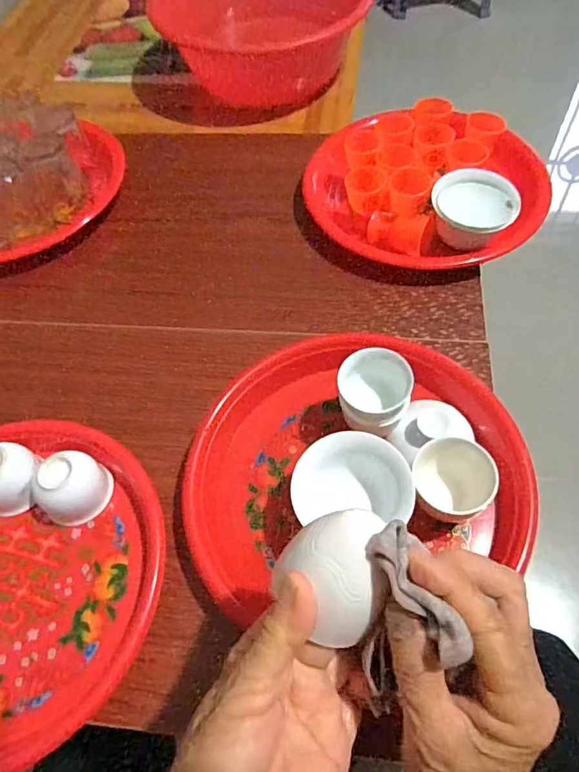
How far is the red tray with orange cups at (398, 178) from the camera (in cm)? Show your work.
Opposite edges: (301, 183), (551, 184)
Real size ≈ 25.8 cm
Apparent size = sqrt((551 - 301)^2 + (184 - 183)^2) = 250 px
Focal length ≈ 500 px
Depth = focal length * real size / apparent size = 500 * 25.8 / 250 = 51.6 cm
